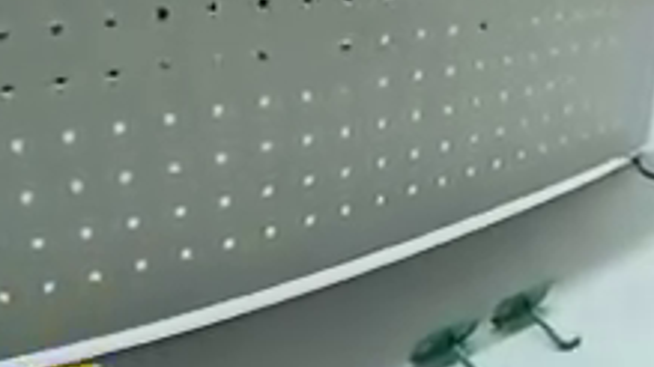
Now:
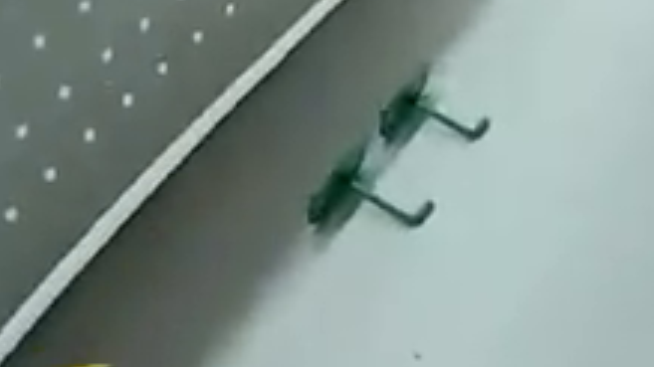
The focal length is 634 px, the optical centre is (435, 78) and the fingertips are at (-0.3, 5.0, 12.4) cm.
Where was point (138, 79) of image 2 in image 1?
[324, 209]
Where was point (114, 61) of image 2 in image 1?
[312, 187]
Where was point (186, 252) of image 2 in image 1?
[303, 345]
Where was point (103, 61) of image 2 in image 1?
[303, 183]
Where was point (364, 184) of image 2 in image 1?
[464, 350]
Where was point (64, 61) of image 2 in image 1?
[276, 169]
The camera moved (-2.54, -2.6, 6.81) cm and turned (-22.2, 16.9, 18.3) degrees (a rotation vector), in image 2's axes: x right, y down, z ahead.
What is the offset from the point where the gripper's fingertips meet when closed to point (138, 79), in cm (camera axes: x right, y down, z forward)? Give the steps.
Match in image 1: (324, 209)
Lens distortion: too large to triangulate
Depth by eye ≈ 27.1 cm
Right of the camera ≈ -13.7 cm
Down from the camera ≈ 0.0 cm
From the fingertips = (right, down, depth) - fingertips = (-13.7, 0.0, 27.1) - (-0.3, 5.0, 12.4) = (-13.4, -5.0, 14.7) cm
Between the fingers? no
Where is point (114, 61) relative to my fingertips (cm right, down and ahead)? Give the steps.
Match in image 1: (312, 187)
Lens distortion: too large to triangulate
Depth by eye ≈ 25.5 cm
Right of the camera ≈ -14.2 cm
Down from the camera ≈ -0.8 cm
From the fingertips = (right, down, depth) - fingertips = (-14.2, -0.8, 25.5) - (-0.3, 5.0, 12.4) = (-13.9, -5.8, 13.1) cm
Between the fingers? no
